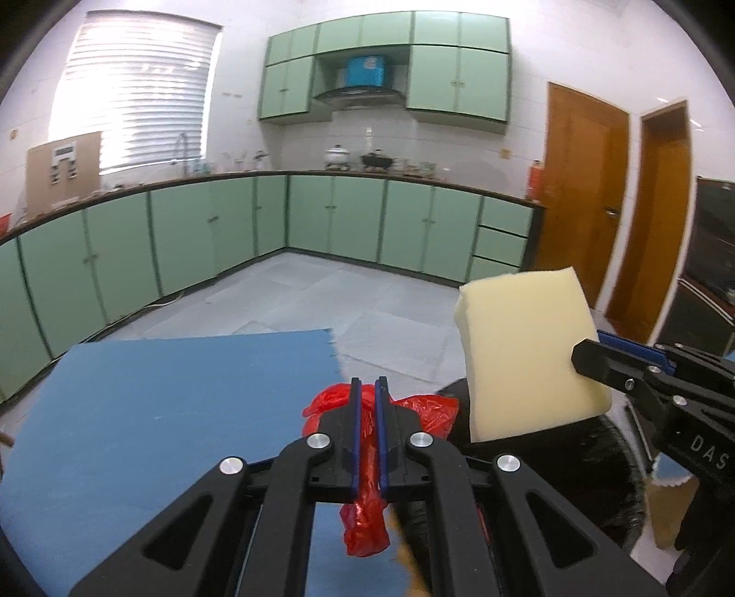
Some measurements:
(1) camera to point x=346, y=82 longer than camera to point x=201, y=241? (yes/no)
Solution: yes
(2) Less than 4 feet from the camera: is that where point x=336, y=188 is? (yes/no)
Solution: no
(3) I'm trying to figure out if point x=473, y=108 or point x=250, y=459 is closer to the camera. Which? Tell me briefly.
Solution: Point x=250, y=459, I think.
(4) How far is point x=201, y=241 located from point x=336, y=188? Tell me briefly.
Solution: My estimate is 4 feet.
(5) I'd like the distance from the camera to point x=212, y=151. Tell me briefly.
Solution: I'd say 6 feet.
